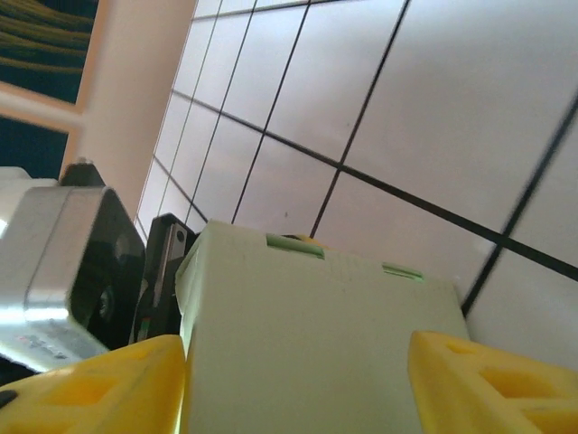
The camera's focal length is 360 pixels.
(1) Tell me whether the spot at pixel (186, 86) is closer to the camera than the spot at pixel (38, 236).
Solution: no
(2) Tell me whether the paper box near (307, 316) is closer to the camera than the spot at pixel (365, 155).
Solution: yes
(3) Tell me whether the spot at pixel (167, 157) is closer to the camera than the spot at pixel (302, 217).
Solution: no
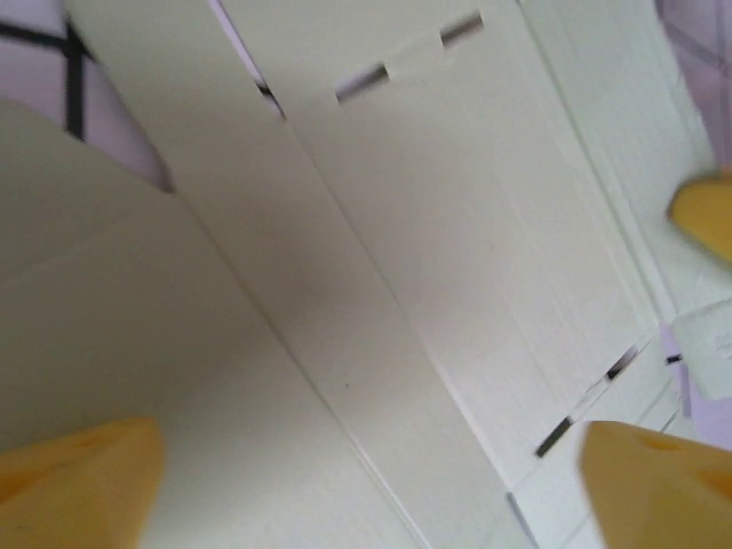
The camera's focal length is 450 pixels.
(4) Tell me whether the spot at pixel (460, 240) is closer to the camera than the spot at pixel (308, 47).
Solution: no
(5) Tell me whether the creased panels near (378, 287) is closer to the camera than the spot at pixel (207, 190).
Solution: no
(6) Tell me whether the spot at pixel (580, 514) is closer to the camera than the spot at pixel (260, 118).
Solution: no
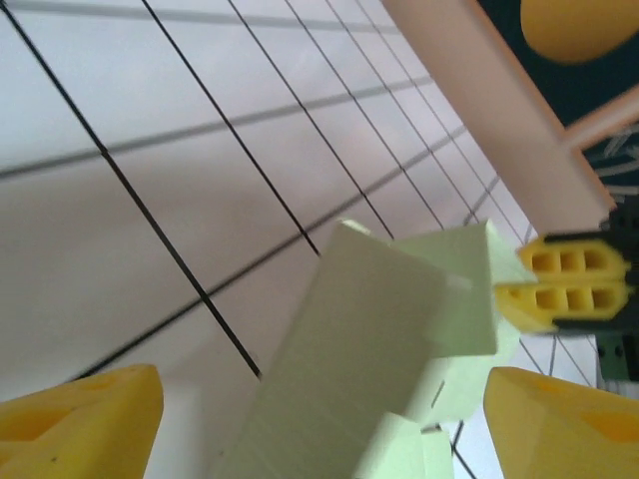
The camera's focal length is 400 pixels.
(7) Tell me whether the box near (379, 329) is closer to the camera than the spot at pixel (417, 151).
Solution: yes
(8) Tell me whether the spot at pixel (342, 124) is closer to the camera than the spot at pixel (149, 179).
Solution: no
(9) Tell me whether the spot at pixel (562, 451) is closer to the camera than the spot at pixel (386, 79).
Solution: yes
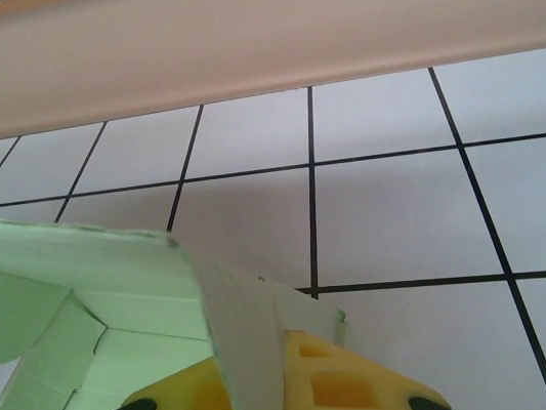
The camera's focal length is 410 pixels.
(10) Tell me whether the spot at pixel (425, 97) is closer to the camera than the spot at pixel (462, 408).
Solution: no
(11) Tell me whether the spot at pixel (518, 325) is closer to the camera than the spot at pixel (199, 93).
Solution: yes
(12) Tell me whether the spot at pixel (435, 237) is closer to the camera than the spot at pixel (503, 91).
Solution: yes
